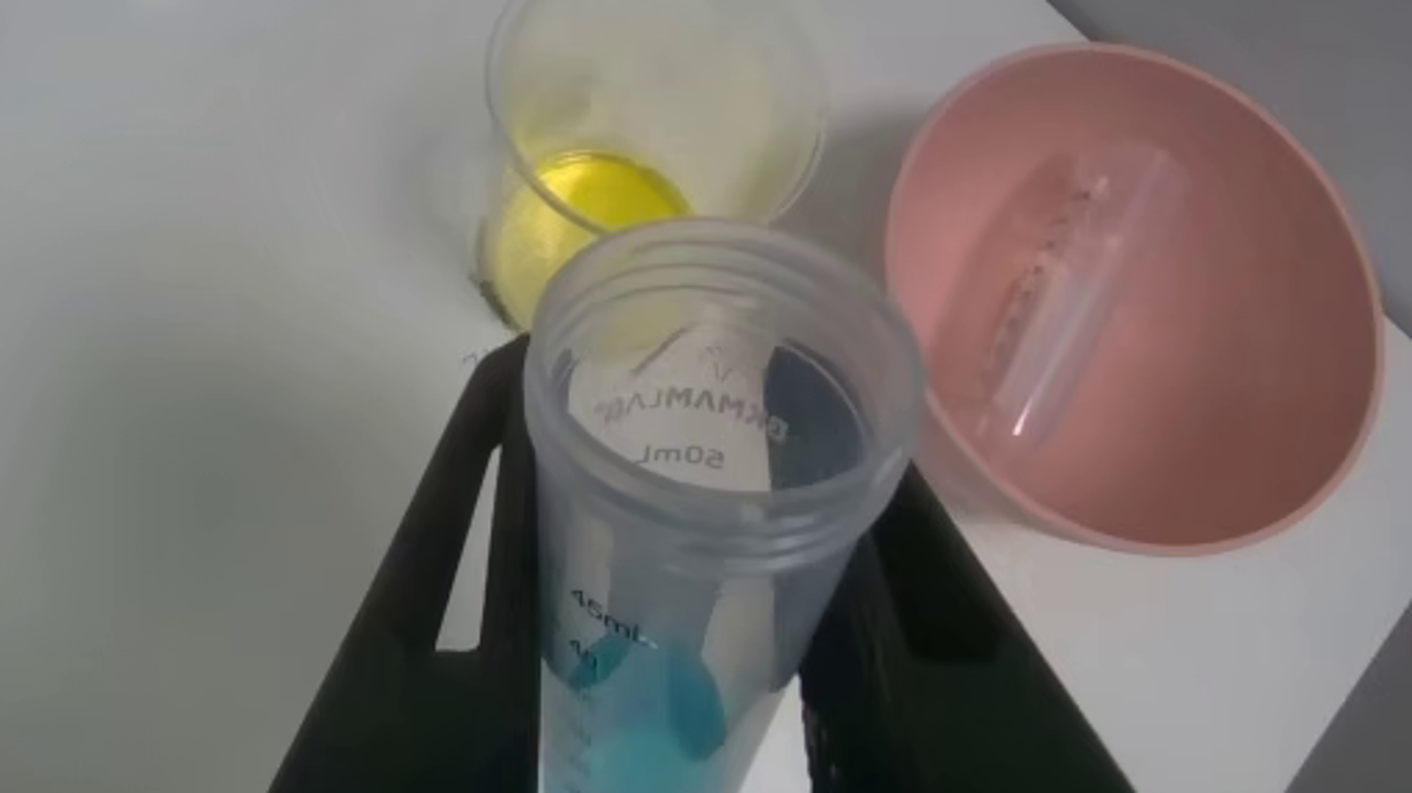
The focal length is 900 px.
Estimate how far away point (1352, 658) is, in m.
0.317
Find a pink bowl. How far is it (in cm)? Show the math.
Position in the image: (1205, 445)
Opposite edges: (1085, 46), (1183, 552)
Apparent size = √((1183 - 1085)² + (552 - 46)²) = 515 px
True size ≈ 14.9 cm
Depth = focal length · true size / apparent size = 900 · 14.9 / 515 = 26.0 cm
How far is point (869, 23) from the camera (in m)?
0.345
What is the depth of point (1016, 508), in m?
0.235
